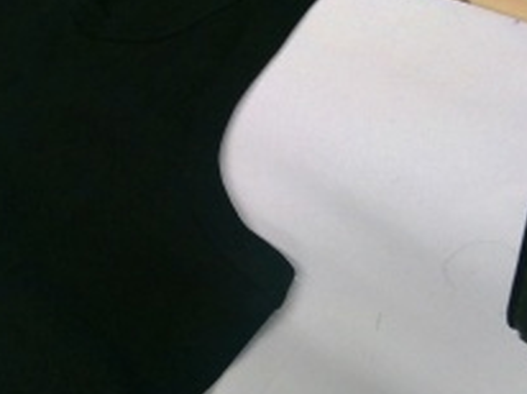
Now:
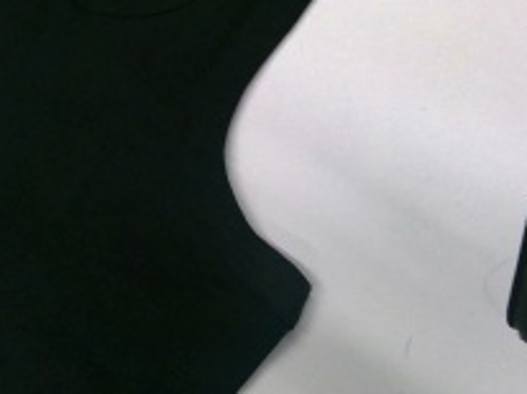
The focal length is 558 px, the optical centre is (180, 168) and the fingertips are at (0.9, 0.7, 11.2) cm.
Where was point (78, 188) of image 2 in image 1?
[88, 190]
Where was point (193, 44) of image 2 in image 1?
[190, 66]
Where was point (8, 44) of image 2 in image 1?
[25, 66]
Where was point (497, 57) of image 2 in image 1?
[456, 77]
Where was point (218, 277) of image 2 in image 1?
[215, 265]
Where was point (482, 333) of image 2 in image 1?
[443, 311]
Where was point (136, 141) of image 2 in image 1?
[141, 150]
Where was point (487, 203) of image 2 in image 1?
[447, 201]
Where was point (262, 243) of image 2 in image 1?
[253, 236]
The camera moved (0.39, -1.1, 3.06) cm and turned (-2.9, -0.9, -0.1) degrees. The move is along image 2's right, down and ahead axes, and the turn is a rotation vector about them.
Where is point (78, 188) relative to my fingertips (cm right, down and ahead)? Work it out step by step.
Same point in image 1: (88, 190)
Lens distortion: small
With the camera's turn undone = (88, 190) rotated by (2.9, 0.9, 0.1) degrees = (97, 162)
Parallax in y = 162 − 188 = -26 px
Pixels from centre = 162 − 168 = -6 px
Depth = (focal length × move down − pixels from centre × move ahead) / parallax = (558 × (-1.1) − (-6) × 3.06) / (-26) = (-613.8 − (-18.36)) / (-26) = -595.44 / (-26) = 22.9 cm
Right of the camera = (x − centre x) × depth / focal length = (78 − 180) × 22.9 / 558 = -4.2 cm
Down from the camera = (y − centre y) × depth / focal length = (188 − 168) × 22.9 / 558 = 0.8 cm
From the fingertips = (right, down, depth) − fingertips = (-4.2, 0.8, 22.9) − (0.9, 0.7, 11.2) = (-5.1, 0.1, 11.7) cm
Would the fingertips close on that exact spot? no
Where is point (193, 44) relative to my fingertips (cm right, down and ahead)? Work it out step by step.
Same point in image 1: (190, 66)
Lens distortion: small
With the camera's turn undone = (190, 66) rotated by (2.9, 0.9, 0.1) degrees = (199, 36)
Parallax in y = 36 − 44 = -8 px, too small to triangulate
Depth ≈ 26.2 cm
Right of the camera = (x − centre x) × depth / focal length = (193 − 180) × 26.2 / 558 = 0.6 cm
Down from the camera = (y − centre y) × depth / focal length = (44 − 168) × 26.2 / 558 = -5.8 cm
From the fingertips = (right, down, depth) − fingertips = (0.6, -5.8, 26.2) − (0.9, 0.7, 11.2) = (-0.3, -6.5, 15.0) cm
Would the fingertips close on that exact spot? no
